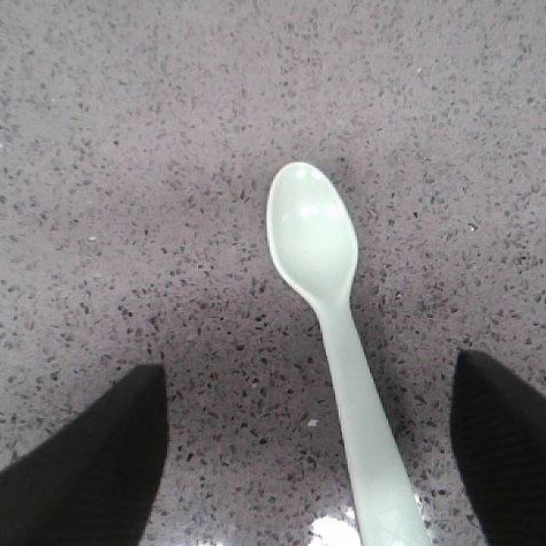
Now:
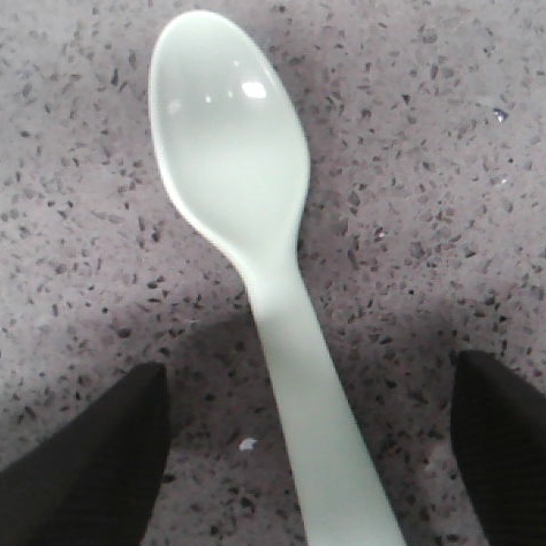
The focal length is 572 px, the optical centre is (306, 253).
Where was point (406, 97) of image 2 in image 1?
[415, 213]
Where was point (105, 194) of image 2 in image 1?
[233, 262]
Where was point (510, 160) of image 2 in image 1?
[479, 255]
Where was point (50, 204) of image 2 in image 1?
[200, 267]
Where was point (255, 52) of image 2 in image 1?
[328, 184]
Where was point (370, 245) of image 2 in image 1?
[392, 302]
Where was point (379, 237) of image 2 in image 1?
[398, 297]
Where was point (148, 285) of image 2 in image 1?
[255, 319]
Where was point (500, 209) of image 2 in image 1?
[472, 284]
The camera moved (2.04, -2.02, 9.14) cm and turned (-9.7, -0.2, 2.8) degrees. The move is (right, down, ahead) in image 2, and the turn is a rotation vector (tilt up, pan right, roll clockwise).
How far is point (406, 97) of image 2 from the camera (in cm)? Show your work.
Same point in image 1: (415, 213)
Lens distortion: small
Corrected for the turn = (415, 213) rotated by (9.7, 0.2, -2.8) degrees = (416, 108)
Shift in y = 108 - 97 = 11 px
Pixels from centre = 108 - 253 = -145 px
Depth = (focal length * move down - pixels from centre * move ahead) / shift = (572 * (-2.02) - (-145) * 9.14) / 11 = (-1155.44 - (-1325.3)) / 11 = 169.86 / 11 = 15.4 cm
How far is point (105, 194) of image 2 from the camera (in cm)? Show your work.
Same point in image 1: (233, 262)
Lens distortion: small
Corrected for the turn = (233, 262) rotated by (9.7, 0.2, -2.8) degrees = (232, 168)
Shift in x = 232 - 105 = 127 px
Pixels from centre = 232 - 306 = -74 px
Depth = (focal length * move right - pixels from centre * move ahead) / shift = (572 * 2.04 - (-74) * 9.14) / 127 = (1166.88 - (-676.36)) / 127 = 1843.24 / 127 = 14.5 cm
